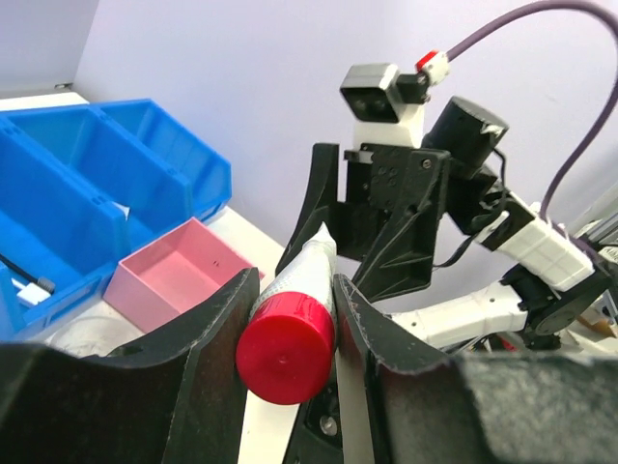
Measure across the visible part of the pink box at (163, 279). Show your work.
Real size: about 18.4 cm
Edges: (115, 308), (224, 243)
Apparent size = sqrt((224 - 115)^2 + (308 - 243)^2) = 127 px
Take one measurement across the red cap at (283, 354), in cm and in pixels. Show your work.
Real size: about 3.2 cm
Edges: (277, 403), (293, 292)
Apparent size = sqrt((293 - 277)^2 + (403 - 292)^2) = 112 px
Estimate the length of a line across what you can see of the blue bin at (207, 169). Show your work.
Real size: about 24.6 cm
Edges: (133, 100), (224, 203)
Apparent size = sqrt((224 - 133)^2 + (203 - 100)^2) = 137 px
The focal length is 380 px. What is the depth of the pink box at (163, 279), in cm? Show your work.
Distance from the camera = focal length * real size / apparent size = 380 * 18.4 / 127 = 55.1 cm
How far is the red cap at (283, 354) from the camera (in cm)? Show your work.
Distance from the camera = focal length * real size / apparent size = 380 * 3.2 / 112 = 10.9 cm
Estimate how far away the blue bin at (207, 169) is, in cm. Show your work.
Distance from the camera = focal length * real size / apparent size = 380 * 24.6 / 137 = 68.2 cm
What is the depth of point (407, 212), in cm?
26.3
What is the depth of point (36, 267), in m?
0.467
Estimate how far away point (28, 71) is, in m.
0.714
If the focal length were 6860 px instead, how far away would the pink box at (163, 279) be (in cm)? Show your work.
Distance from the camera = focal length * real size / apparent size = 6860 * 18.4 / 127 = 993.9 cm
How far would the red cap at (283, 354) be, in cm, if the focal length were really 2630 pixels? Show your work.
Distance from the camera = focal length * real size / apparent size = 2630 * 3.2 / 112 = 75.1 cm
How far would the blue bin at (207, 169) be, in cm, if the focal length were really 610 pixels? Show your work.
Distance from the camera = focal length * real size / apparent size = 610 * 24.6 / 137 = 109.5 cm
